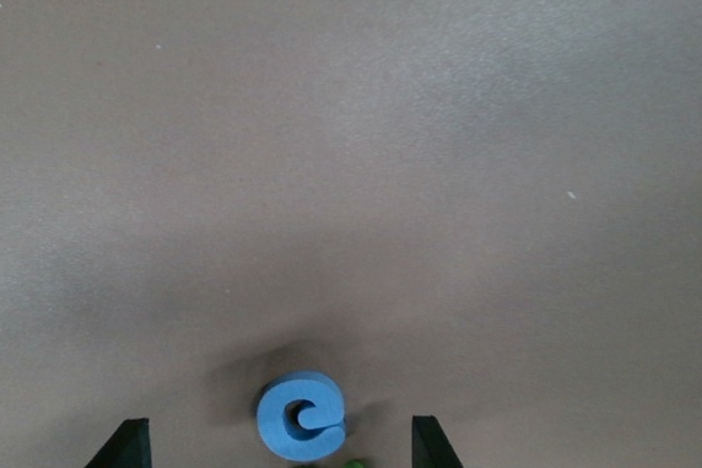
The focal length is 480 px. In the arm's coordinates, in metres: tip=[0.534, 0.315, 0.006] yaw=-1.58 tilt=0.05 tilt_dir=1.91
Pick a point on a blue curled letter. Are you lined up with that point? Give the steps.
Blue curled letter: pixel (316, 437)
Going straight down, the gripper lands at: (282, 421)
Gap right in the picture ~ 0.012 m
Gap up in the picture ~ -0.006 m
Picture right, in the arm's axes = (cos(yaw), sin(yaw)) = (cos(-1.58), sin(-1.58)) = (-0.009, -1.000)
Picture up, in the arm's axes = (-sin(yaw), cos(yaw)) = (1.000, -0.009)
Move = gap right * picture right + gap up * picture up = 0.012 * (-0.009, -1.000) + (-0.006) * (1.000, -0.009) = (-0.006, -0.012) m
Goal = tip + move = (0.534, 0.315) + (-0.006, -0.012) = (0.528, 0.303) m
Length of the move = sqrt((-0.006)**2 + (-0.012)**2) = 0.013 m
Lined up (within 0.02 m)? 0.013 < 0.02, so yes
